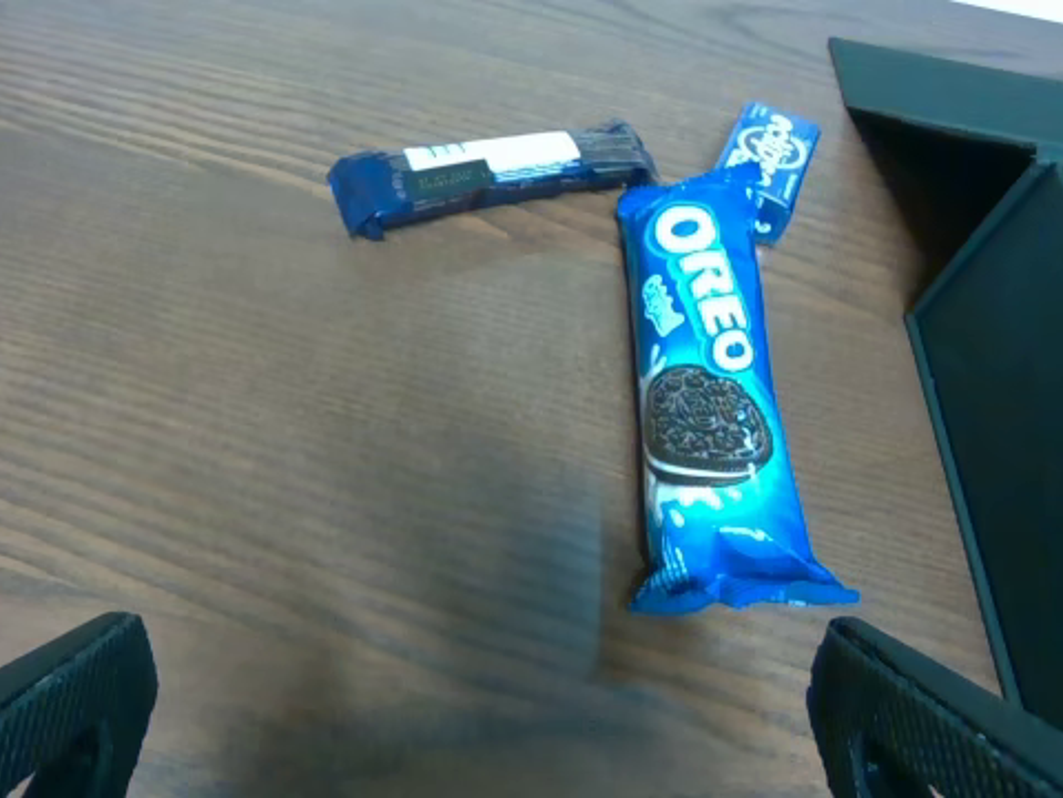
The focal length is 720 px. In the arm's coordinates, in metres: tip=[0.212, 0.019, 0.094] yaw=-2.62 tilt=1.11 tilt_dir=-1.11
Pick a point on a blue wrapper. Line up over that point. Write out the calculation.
Blue wrapper: pixel (725, 524)
Going straight down, the gripper lands at: (425, 788)
Offset right in the image ≈ 0.074 m
Offset up in the image ≈ 0.059 m
Image right, in the arm's axes = (cos(yaw), sin(yaw)) = (cos(-2.62), sin(-2.62)) = (-0.867, -0.498)
Image up, in the arm's axes = (-sin(yaw), cos(yaw)) = (0.498, -0.867)
Move = offset right × image right + offset up × image up = 0.074 × (-0.867, -0.498) + 0.059 × (0.498, -0.867) = (-0.035, -0.088) m
Goal = tip + move = (0.212, 0.019) + (-0.035, -0.088) = (0.177, -0.069) m
Distance to move = √((-0.035)² + (-0.088)²) = 0.095 m
Lined up to begin with (within 0.02 m)? 0.095 ≥ 0.02, so no
